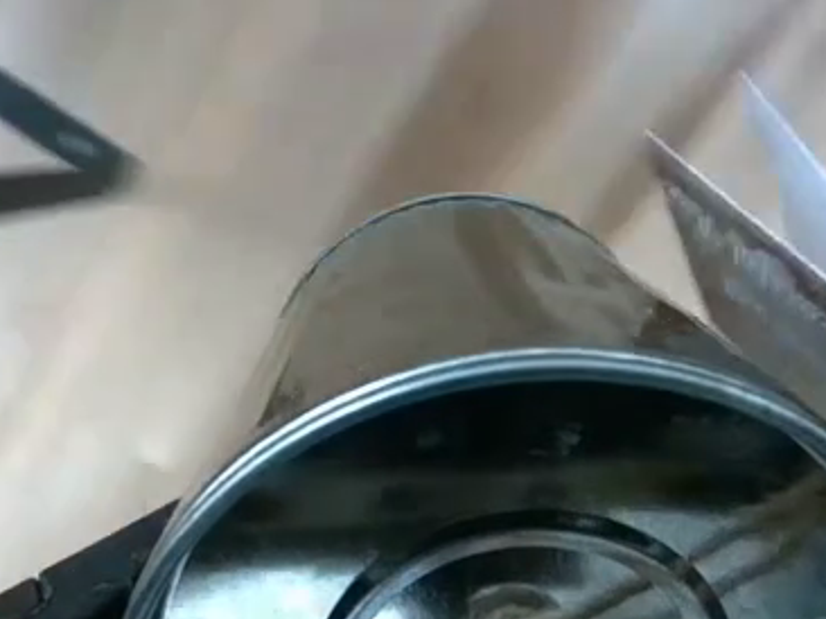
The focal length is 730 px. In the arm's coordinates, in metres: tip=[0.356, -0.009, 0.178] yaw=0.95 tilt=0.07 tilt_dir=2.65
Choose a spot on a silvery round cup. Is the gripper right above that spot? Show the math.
Silvery round cup: pixel (531, 556)
Where the gripper would land: (489, 536)
Offset right in the picture: about 0.002 m
Offset up in the picture: about 0.013 m (measured in the arm's xy plane; from this camera angle, the point appears below the landing spot)
Picture right, in the arm's axes = (cos(yaw), sin(yaw)) = (cos(0.95), sin(0.95)) = (0.582, 0.813)
Picture up, in the arm's axes = (-sin(yaw), cos(yaw)) = (-0.813, 0.582)
Move = offset right * picture right + offset up * picture up = 0.002 * (0.582, 0.813) + 0.013 * (-0.813, 0.582) = (-0.009, 0.009) m
New position = tip + move = (0.356, -0.009) + (-0.009, 0.009) = (0.347, 0.000) m
Distance to move = sqrt((-0.009)^2 + 0.009^2) = 0.013 m
Lined up (within 0.02 m)? 0.013 < 0.02, so yes
